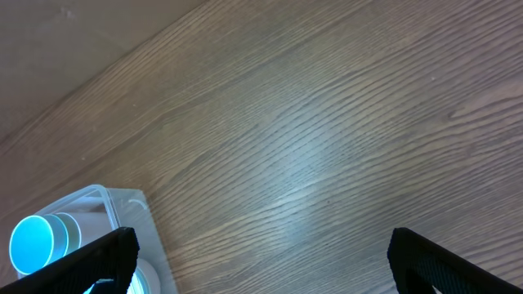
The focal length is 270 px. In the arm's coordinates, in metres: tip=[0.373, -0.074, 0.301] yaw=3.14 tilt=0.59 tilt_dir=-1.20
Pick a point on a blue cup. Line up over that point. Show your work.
Blue cup: pixel (38, 242)
Spot straight below the gripper: (310, 193)
Gap right in the image: about -0.361 m
Gap up in the image: about -0.068 m
Image right, in the arm's axes = (cos(yaw), sin(yaw)) = (cos(3.14), sin(3.14)) = (-1.000, 0.002)
Image up, in the arm's axes = (-sin(yaw), cos(yaw)) = (-0.002, -1.000)
Move = gap right * image right + gap up * image up = -0.361 * (-1.000, 0.002) + (-0.068) * (-0.002, -1.000) = (0.361, 0.067) m
Target = tip + move = (0.373, -0.074) + (0.361, 0.067) = (0.734, -0.007) m
Distance to move = sqrt(0.361^2 + 0.067^2) = 0.367 m
Already lined up (within 0.02 m)? 0.367 >= 0.02, so no
